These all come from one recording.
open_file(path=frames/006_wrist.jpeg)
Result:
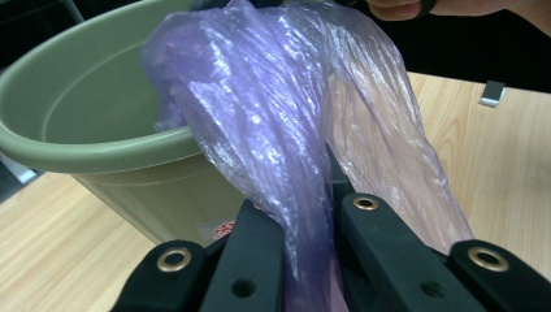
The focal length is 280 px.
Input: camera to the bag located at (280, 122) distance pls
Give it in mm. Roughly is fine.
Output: 84 mm
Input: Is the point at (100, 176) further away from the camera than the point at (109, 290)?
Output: No
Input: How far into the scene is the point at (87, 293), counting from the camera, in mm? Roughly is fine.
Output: 274 mm
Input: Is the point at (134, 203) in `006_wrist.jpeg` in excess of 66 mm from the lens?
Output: Yes
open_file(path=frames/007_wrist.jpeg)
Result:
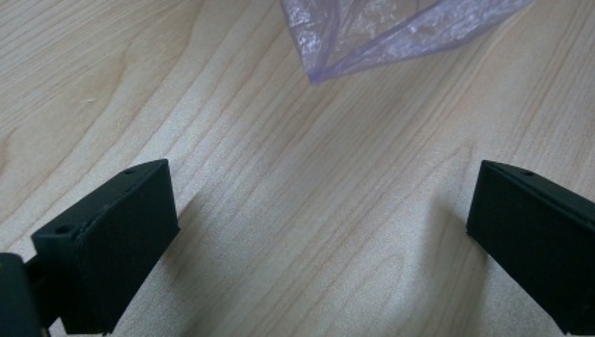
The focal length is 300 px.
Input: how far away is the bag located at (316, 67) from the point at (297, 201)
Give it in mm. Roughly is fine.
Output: 57 mm
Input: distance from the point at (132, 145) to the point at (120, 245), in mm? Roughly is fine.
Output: 53 mm
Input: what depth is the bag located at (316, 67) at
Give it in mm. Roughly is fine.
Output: 122 mm
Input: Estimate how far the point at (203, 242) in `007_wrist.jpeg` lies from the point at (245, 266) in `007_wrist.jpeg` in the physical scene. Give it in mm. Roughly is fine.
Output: 15 mm
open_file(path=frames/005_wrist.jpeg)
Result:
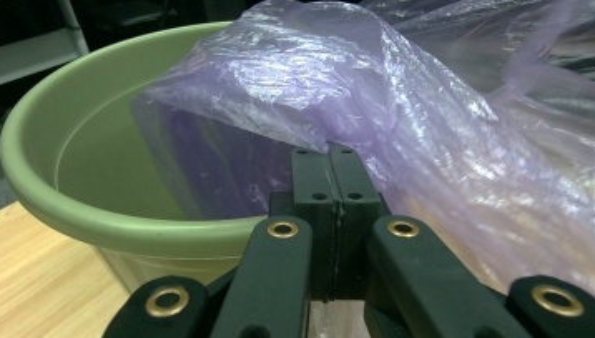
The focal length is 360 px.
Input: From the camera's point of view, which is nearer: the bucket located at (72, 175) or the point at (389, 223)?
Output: The point at (389, 223)
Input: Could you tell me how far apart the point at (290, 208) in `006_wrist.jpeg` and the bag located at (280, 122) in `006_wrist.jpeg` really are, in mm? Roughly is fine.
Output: 26 mm
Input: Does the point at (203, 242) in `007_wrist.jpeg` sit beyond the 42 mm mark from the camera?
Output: Yes
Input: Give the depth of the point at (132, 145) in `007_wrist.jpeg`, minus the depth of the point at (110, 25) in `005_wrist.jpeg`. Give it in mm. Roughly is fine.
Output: -1590 mm
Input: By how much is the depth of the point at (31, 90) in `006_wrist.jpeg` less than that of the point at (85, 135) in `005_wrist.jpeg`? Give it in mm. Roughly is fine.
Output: 32 mm
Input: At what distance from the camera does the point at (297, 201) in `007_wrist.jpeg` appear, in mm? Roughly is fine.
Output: 98 mm
